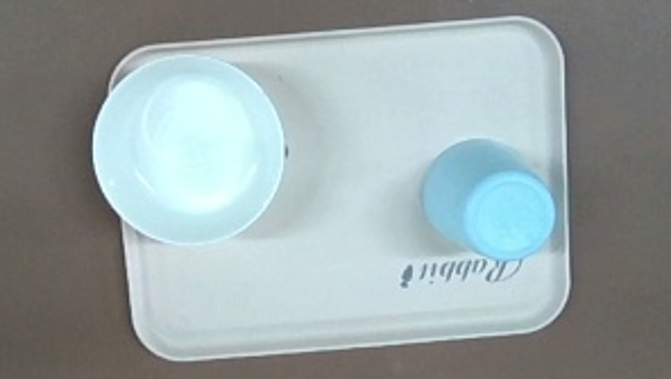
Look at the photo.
Toward the tray at pixel (341, 266): must the light blue cup shift left or right in the frame? Return JSON.
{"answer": "left"}
To land on the tray at pixel (341, 266), should the light blue cup move up or down on screen? Return JSON.
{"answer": "down"}
Is the measured width of the light blue cup above 3.4cm? Return JSON.
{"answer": true}
